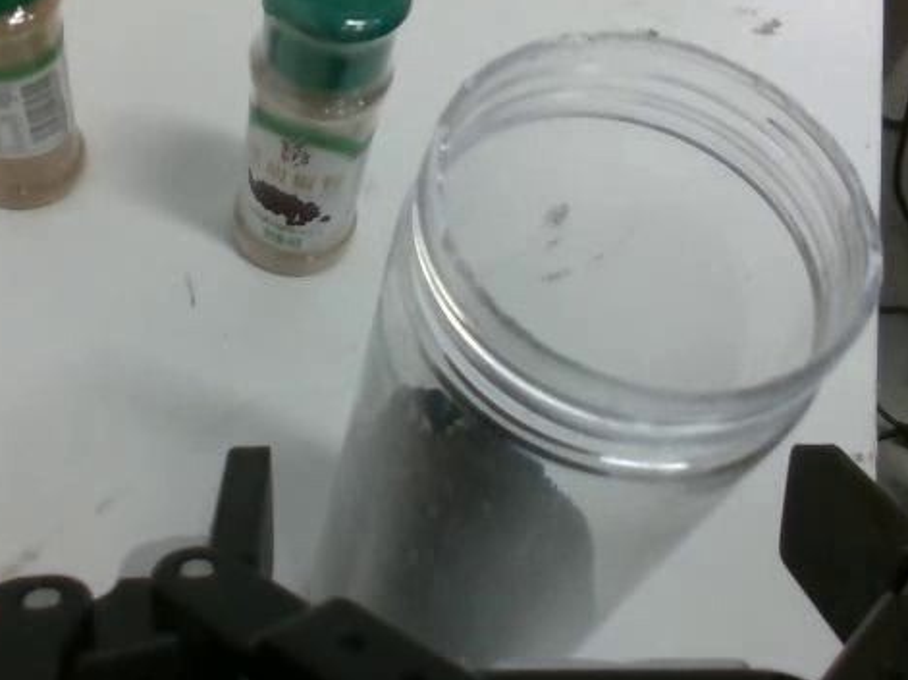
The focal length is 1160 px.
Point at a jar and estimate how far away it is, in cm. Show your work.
Location: (608, 424)
Edge pixels: (389, 269), (776, 441)
Size in the image = sqrt((776 - 389)^2 + (441 - 269)^2) = 424 px
Actual size ≈ 5.7 cm
Distance = focal length * actual size / size in the image = 1160 * 5.7 / 424 = 15.6 cm
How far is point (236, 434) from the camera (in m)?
0.328
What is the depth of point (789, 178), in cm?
16.6
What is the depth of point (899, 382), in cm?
102.7
